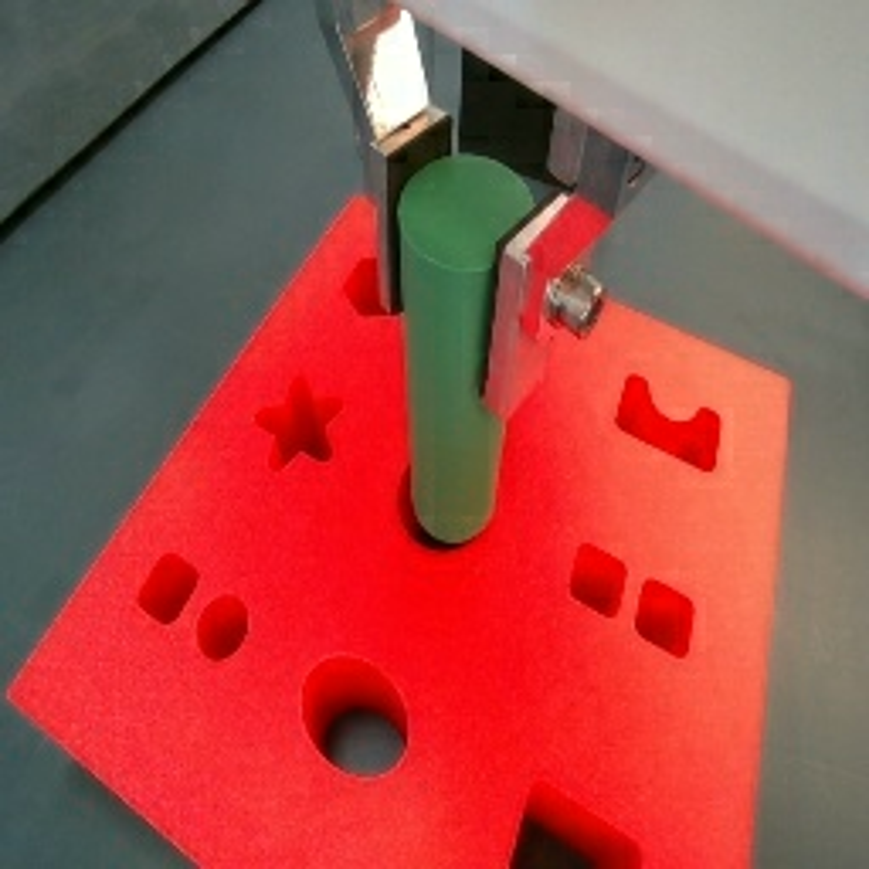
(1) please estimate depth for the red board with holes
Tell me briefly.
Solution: Around 7.1 inches.
